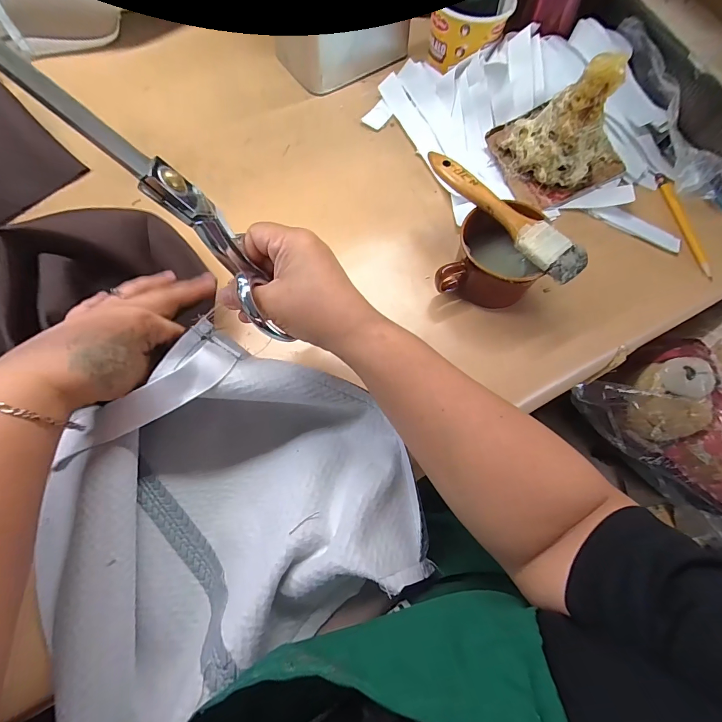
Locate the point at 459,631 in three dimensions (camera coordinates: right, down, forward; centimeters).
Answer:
(5.5, 15.1, 20.6)

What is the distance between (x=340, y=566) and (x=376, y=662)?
55 millimetres

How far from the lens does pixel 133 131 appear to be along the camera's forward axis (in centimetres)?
44.0

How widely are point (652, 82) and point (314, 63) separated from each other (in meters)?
0.395

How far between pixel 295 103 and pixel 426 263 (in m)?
0.268

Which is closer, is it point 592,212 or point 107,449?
point 107,449

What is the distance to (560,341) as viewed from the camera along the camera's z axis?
35.8cm

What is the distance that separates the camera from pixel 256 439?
1.040 ft

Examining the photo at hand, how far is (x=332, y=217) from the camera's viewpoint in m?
0.413

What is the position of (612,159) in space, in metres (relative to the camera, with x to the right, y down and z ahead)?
(0.286, -0.228, 0.418)

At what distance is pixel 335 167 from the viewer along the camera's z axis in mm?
435

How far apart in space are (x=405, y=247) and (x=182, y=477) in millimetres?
309

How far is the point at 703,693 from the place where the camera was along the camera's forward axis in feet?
0.432

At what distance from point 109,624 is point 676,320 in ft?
1.859

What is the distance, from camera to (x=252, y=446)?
31.6 centimetres

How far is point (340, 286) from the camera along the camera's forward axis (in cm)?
23.4

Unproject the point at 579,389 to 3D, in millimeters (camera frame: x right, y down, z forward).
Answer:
(241, 31, 406)

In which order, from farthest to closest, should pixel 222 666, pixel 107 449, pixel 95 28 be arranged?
1. pixel 95 28
2. pixel 107 449
3. pixel 222 666

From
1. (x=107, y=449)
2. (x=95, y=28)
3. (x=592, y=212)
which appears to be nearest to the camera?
(x=107, y=449)

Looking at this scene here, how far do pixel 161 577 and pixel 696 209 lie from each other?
63.8 centimetres

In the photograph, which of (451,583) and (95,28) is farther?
(95,28)

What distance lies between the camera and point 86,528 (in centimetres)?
25.2

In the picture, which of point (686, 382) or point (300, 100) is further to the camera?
point (300, 100)
